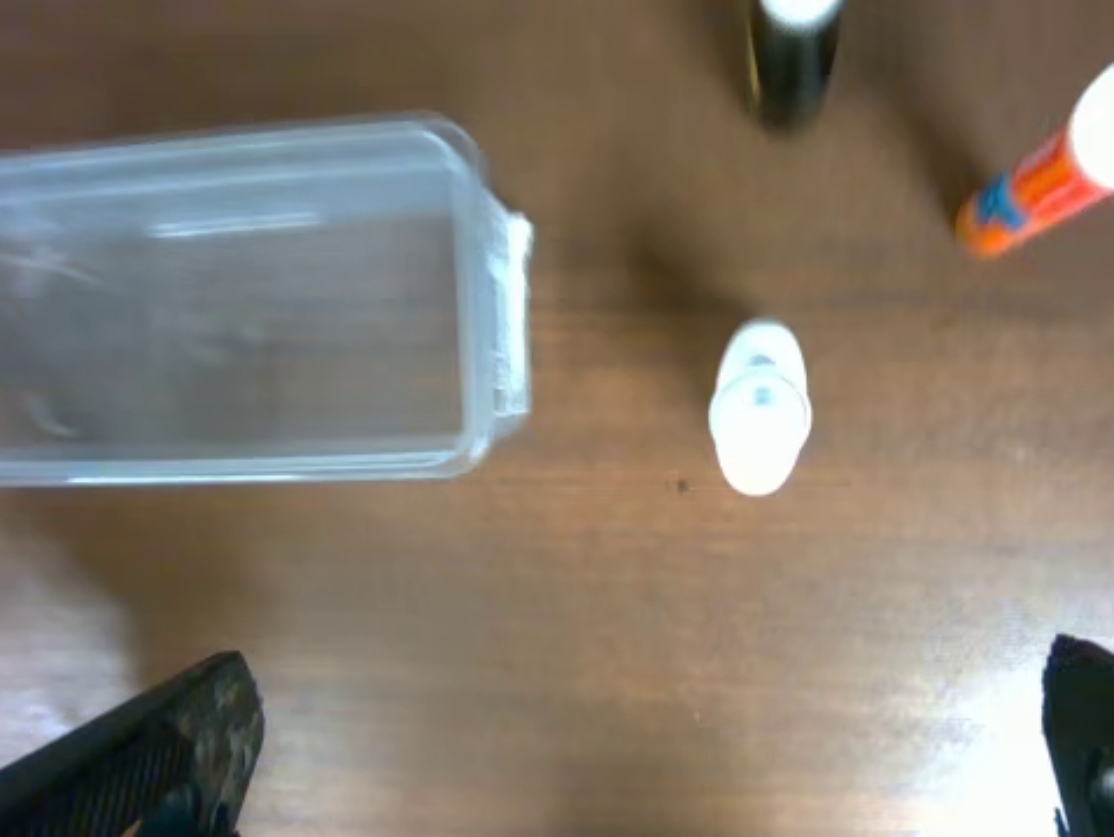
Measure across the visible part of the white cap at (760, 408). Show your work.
Actual span ≈ 2.9 cm
Edge pixels: (711, 408), (809, 408)
Span in pixels = 809 - 711 = 98 px
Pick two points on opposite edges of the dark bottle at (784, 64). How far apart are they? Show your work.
Actual span ≈ 3.1 cm
Edge pixels: (751, 64), (833, 64)
Span in pixels = 833 - 751 = 82 px
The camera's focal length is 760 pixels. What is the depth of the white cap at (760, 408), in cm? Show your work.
Depth = focal length × actual span / span in pixels = 760 × 2.9 / 98 = 22.5 cm
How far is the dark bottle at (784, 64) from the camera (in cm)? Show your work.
Depth = focal length × actual span / span in pixels = 760 × 3.1 / 82 = 28.7 cm
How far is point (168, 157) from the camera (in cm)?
30.1
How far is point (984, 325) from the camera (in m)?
0.345
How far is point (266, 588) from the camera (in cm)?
40.7
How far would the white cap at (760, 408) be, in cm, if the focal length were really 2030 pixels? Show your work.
Depth = focal length × actual span / span in pixels = 2030 × 2.9 / 98 = 60.1 cm
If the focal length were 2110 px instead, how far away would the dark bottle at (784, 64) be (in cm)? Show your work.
Depth = focal length × actual span / span in pixels = 2110 × 3.1 / 82 = 79.8 cm
